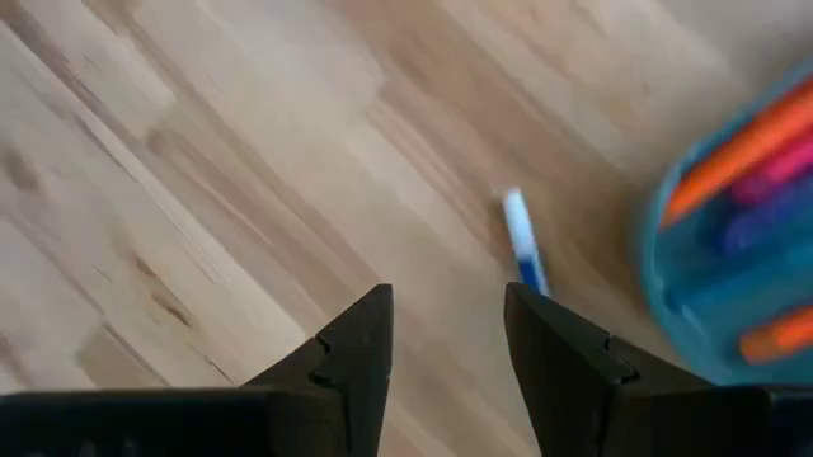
> How far in front of the end effector tip, along its axis, is the blue marker located at (x=522, y=257)?
3.0 inches.
> Would lining up on the blue marker located at (x=522, y=257) mean heading right? Write 1 for yes and 0 for no.
1
